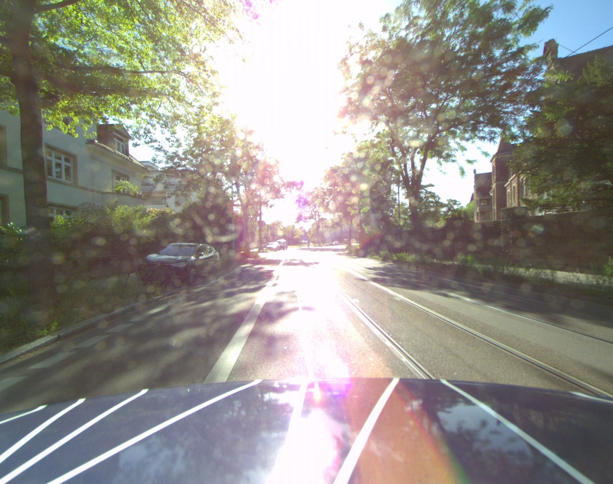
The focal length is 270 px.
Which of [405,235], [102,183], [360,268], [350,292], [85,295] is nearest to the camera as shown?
[85,295]

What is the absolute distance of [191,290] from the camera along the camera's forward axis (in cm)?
999

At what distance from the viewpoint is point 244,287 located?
33.4 ft

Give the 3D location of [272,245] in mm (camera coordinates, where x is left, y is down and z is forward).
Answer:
(5469, 665, 43414)

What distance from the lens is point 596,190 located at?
48.8 ft

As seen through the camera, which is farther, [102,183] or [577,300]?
[102,183]

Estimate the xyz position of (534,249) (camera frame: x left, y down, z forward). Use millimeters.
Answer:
(-9826, 314, 11591)

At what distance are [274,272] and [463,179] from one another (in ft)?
44.0

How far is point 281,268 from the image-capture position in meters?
16.3

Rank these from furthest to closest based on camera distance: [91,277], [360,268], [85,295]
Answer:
[360,268]
[91,277]
[85,295]

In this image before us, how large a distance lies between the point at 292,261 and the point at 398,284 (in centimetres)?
1177

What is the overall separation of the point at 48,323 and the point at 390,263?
57.3 ft

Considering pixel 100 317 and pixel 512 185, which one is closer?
pixel 100 317

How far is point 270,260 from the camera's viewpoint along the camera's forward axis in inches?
938

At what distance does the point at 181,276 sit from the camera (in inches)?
380

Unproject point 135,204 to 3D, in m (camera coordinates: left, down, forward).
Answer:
(13.03, -2.86, 20.40)

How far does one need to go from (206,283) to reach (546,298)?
11.6 metres

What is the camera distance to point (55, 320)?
17.0 feet

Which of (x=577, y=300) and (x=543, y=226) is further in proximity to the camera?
(x=543, y=226)

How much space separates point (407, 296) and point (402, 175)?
965 cm

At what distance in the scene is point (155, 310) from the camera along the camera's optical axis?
7.10 m

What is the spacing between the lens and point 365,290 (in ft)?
29.5

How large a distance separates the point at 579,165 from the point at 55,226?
83.1ft
